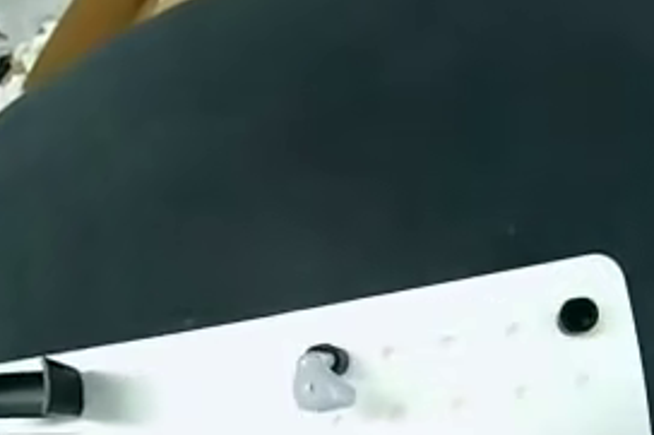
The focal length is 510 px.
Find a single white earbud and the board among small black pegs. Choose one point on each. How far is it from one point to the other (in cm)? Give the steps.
Single white earbud: at (323, 383), depth ≈ 13.5 cm
Board among small black pegs: at (578, 316), depth ≈ 13.8 cm
Offset across the image ≈ 7.7 cm
Depth offset = 13.8 - 13.5 = 0.3 cm
Straight-line distance = √(offset across the image² + depth offset²) = √(7.7² + 0.3²) = 7.7 cm
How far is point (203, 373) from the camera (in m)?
0.184
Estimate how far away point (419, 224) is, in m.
0.176
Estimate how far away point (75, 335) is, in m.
0.221
